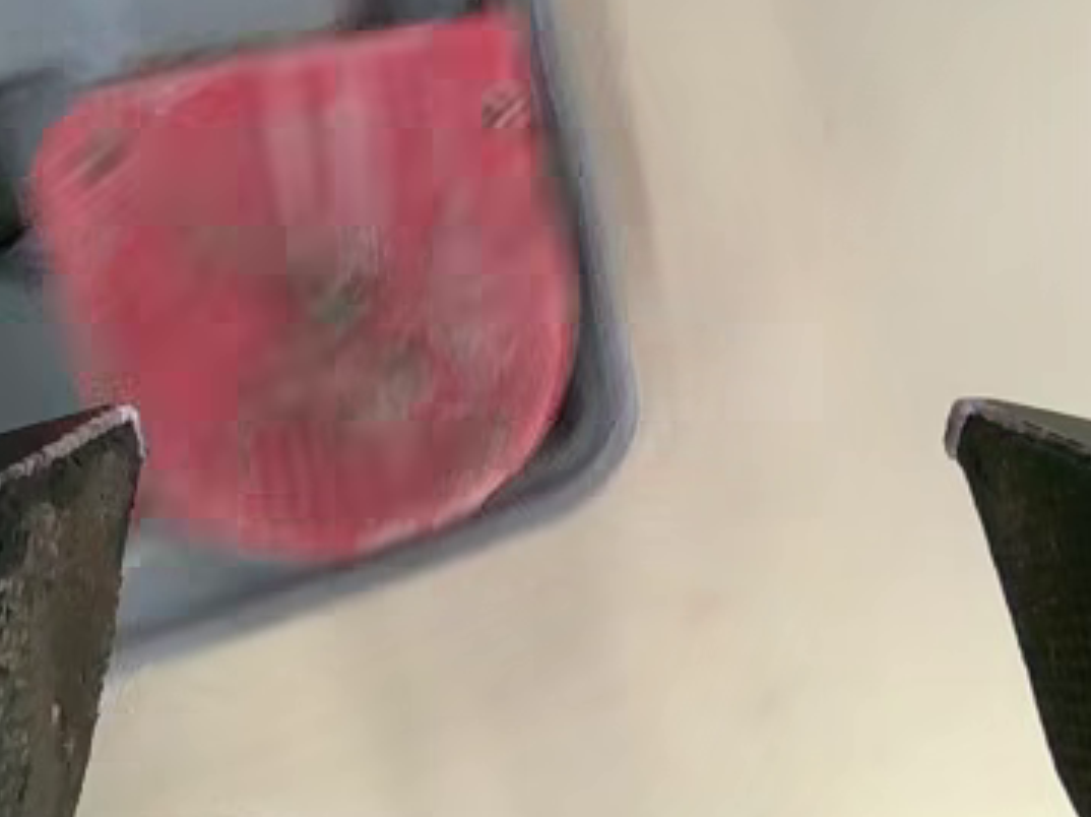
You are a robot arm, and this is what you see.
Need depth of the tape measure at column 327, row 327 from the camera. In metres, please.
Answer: Its depth is about 0.139 m.
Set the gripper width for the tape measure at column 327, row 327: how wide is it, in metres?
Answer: Probably around 0.060 m.
